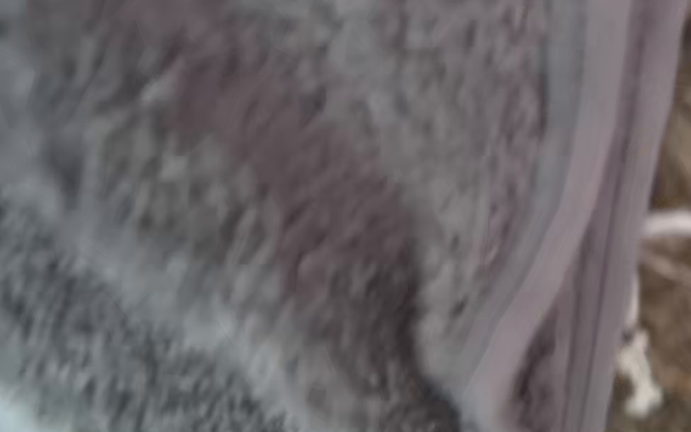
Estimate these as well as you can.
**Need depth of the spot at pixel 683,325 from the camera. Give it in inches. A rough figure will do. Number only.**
3

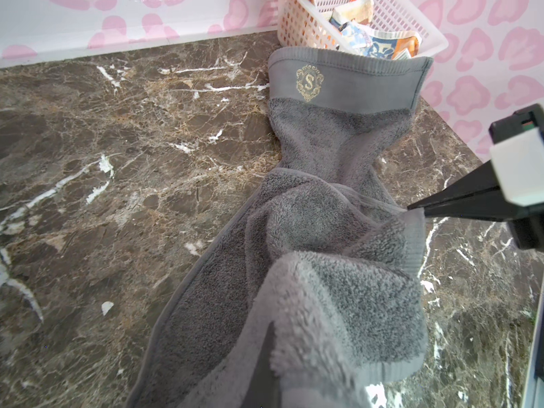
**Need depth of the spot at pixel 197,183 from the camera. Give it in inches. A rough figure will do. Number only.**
11

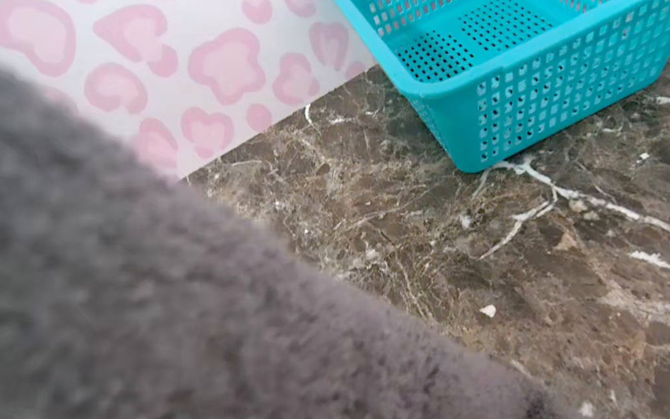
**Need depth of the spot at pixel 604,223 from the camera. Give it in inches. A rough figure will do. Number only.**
11

